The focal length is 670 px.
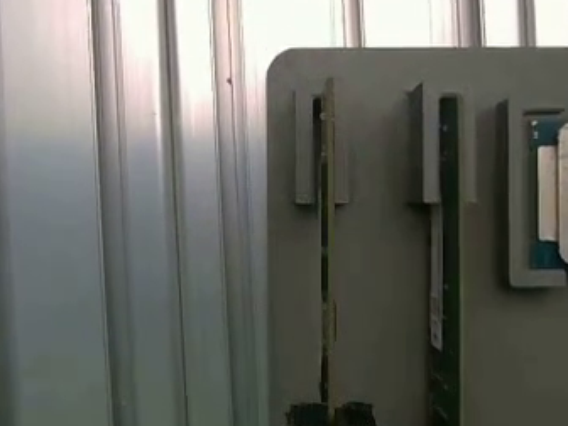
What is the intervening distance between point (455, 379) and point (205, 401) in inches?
3.24

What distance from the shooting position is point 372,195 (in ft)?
0.69

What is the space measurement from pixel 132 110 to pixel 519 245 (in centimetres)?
13.0

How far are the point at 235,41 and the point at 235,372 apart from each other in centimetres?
10.9

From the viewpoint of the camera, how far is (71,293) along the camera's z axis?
0.22 m

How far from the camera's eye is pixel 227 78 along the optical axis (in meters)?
0.22

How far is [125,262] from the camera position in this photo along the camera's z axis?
0.22 metres

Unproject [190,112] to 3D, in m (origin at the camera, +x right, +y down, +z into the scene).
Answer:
(-0.031, -0.033, 0.219)

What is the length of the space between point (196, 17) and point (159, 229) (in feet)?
0.23

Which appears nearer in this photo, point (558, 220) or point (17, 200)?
point (558, 220)

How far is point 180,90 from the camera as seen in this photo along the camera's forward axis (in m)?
0.22

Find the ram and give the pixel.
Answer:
[327,244]

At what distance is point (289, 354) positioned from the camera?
0.693 ft

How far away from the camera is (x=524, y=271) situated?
0.20m

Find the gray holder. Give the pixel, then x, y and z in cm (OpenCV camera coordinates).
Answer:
(565, 362), at (8.9, 4.7, 20.8)

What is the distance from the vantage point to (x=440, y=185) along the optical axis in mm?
193

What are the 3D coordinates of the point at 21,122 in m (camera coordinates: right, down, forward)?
(-0.087, -0.030, 0.221)

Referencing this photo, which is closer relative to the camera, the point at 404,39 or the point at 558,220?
the point at 558,220
